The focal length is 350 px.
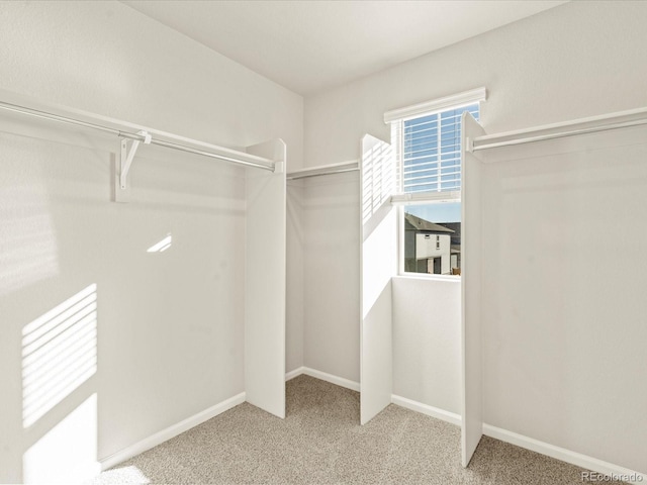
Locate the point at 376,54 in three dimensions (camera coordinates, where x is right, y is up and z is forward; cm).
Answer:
(37, 131, 246)

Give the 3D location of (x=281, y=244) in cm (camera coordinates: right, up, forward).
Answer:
(-29, -1, 241)

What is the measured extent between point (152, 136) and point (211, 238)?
0.80 metres

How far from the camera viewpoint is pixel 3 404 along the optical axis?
156 cm

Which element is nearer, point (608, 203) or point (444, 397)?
point (608, 203)

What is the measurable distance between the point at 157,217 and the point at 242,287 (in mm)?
811

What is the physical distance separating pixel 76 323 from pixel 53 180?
2.34 ft

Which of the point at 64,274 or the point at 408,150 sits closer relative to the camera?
the point at 64,274

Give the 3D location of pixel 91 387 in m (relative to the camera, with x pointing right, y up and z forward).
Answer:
(-1.21, -0.75, 1.84)

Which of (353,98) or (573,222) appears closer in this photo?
(573,222)

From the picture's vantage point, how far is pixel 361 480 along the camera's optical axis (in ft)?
5.92

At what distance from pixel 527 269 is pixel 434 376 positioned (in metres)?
0.97

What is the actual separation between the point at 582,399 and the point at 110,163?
2.86 metres

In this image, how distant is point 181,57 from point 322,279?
1.94m

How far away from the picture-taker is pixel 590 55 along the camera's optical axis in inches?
74.4

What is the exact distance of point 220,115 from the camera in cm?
250

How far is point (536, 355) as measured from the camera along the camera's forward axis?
206cm

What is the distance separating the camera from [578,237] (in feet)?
6.31

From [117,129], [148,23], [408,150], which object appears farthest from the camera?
[408,150]

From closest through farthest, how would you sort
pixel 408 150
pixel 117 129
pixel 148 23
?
pixel 117 129, pixel 148 23, pixel 408 150

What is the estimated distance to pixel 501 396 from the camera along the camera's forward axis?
7.16ft

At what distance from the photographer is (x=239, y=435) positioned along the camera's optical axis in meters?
2.20

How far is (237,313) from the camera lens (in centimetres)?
261
